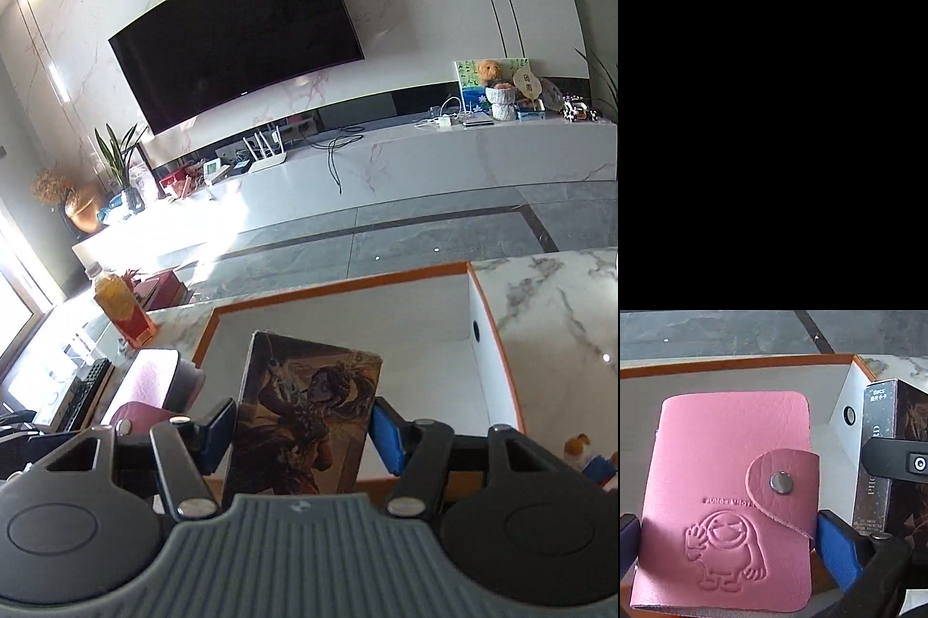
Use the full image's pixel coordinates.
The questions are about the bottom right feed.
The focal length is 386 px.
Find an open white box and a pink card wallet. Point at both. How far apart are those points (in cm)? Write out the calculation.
Open white box: pixel (718, 377), depth: about 39.1 cm
Pink card wallet: pixel (729, 496), depth: about 14.1 cm
Difference across the image: about 7.7 cm
Depth difference = 39.1 - 14.1 = 25.0 cm
Straight-line distance = sqrt(difference across the image^2 + depth difference^2) = sqrt(7.7^2 + 25.0^2) = 26.2 cm
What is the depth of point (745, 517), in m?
0.136
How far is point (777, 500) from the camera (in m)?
0.137
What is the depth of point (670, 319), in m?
1.415
